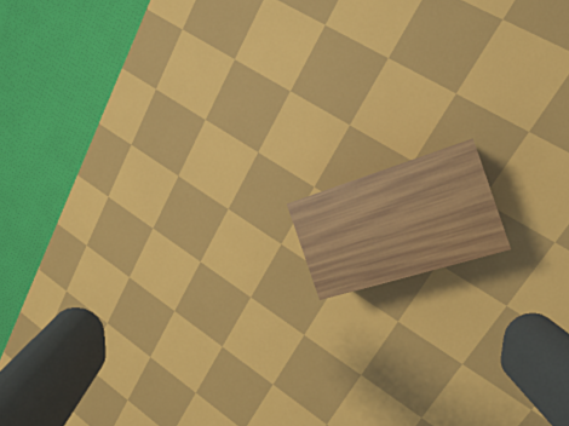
(1) In this picture, how far from the camera is point [47, 151]? Tell me briefly.
Solution: Roughly 1.195 meters from the viewpoint.
(2) I need to know which is nearer the camera, the block at [400, 222] or point [144, 153]. Tell me briefly.
Solution: Looks like the block at [400, 222].
(3) Point [240, 395] — depth? Answer in a sentence.
Solution: The camera is 0.254 meters from point [240, 395].
(4) I'm wondering how far the block at [400, 222] is from point [240, 395]. Answer in a sentence.
Solution: I get 0.135 meters.
(5) distance camera point [395, 389]
Tell me briefly.
Solution: Somewhere near 0.227 meters.
(6) Out of point [0, 241] and point [154, 203], which is closer in? Tell me briefly.
Solution: point [154, 203]
(7) If you measured straight from point [47, 151] to point [0, 241] with a ruler, what would you get? Tell me briefly.
Solution: Around 0.295 meters.
